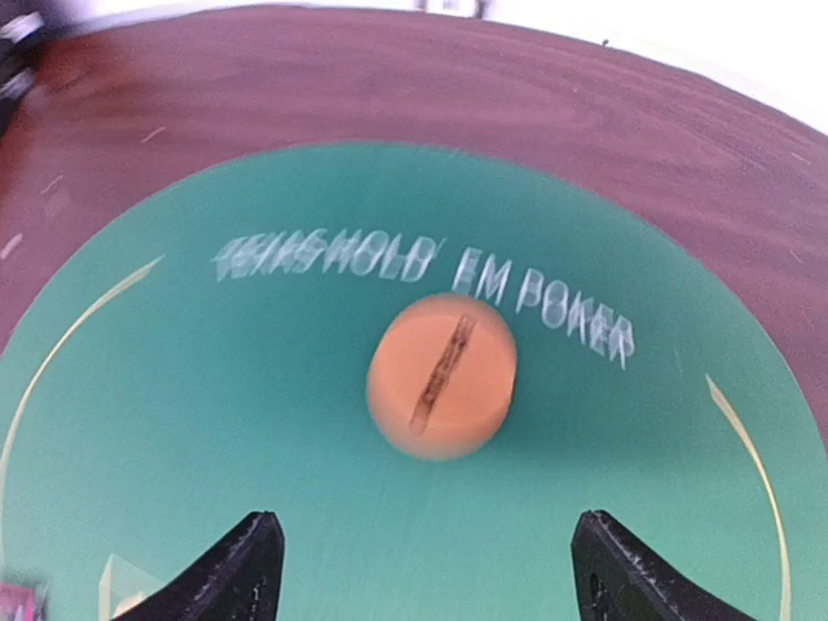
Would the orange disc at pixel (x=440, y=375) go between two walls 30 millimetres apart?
no
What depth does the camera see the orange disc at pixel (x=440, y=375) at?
I'd say 15.8 centimetres.
